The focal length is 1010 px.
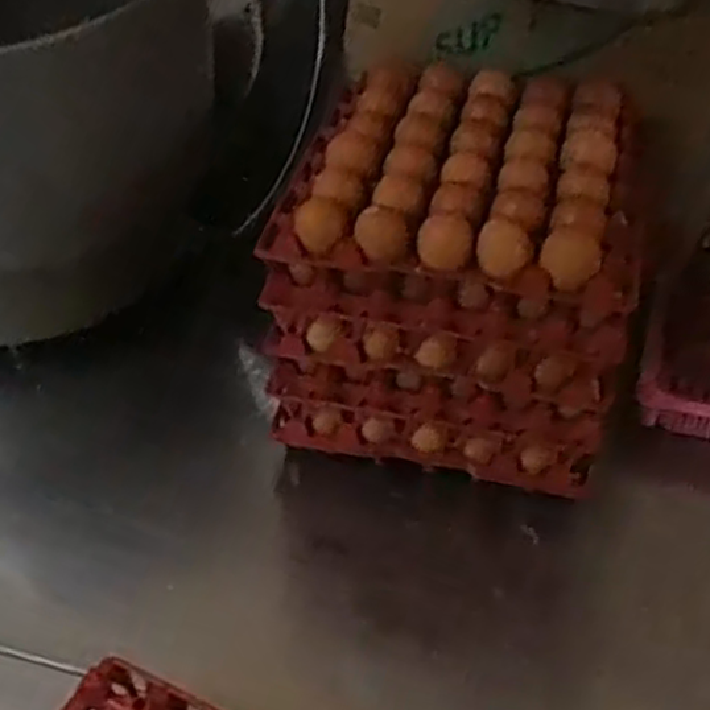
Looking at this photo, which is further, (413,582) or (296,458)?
(296,458)

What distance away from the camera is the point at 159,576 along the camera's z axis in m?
0.861

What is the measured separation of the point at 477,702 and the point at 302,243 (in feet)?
1.250

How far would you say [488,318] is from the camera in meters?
0.777

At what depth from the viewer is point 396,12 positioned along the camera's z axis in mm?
934

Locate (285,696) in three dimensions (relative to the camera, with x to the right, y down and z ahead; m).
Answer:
(-0.054, 0.265, 0.778)

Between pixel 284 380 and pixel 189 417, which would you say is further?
pixel 189 417

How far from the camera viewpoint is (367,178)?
2.643ft

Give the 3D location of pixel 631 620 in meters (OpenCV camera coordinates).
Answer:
(0.224, 0.215, 0.810)

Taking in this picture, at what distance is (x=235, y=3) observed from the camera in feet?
3.415

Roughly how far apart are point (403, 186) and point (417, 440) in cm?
22.4

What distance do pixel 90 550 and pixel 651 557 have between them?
48.2 cm

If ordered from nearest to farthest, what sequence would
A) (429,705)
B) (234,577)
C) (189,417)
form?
1. (429,705)
2. (234,577)
3. (189,417)

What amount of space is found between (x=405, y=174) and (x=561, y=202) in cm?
12.4

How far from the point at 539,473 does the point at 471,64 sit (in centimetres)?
39.1

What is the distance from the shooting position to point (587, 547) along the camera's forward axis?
856 mm

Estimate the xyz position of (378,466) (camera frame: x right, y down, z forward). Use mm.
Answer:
(21, 101, 908)

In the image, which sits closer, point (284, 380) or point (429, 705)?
point (429, 705)

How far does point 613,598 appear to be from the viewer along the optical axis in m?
0.823

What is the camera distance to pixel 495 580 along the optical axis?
2.743ft

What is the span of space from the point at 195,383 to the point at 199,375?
0.035ft

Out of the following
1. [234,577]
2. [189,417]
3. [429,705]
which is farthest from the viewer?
[189,417]

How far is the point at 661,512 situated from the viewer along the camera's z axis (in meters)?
0.889
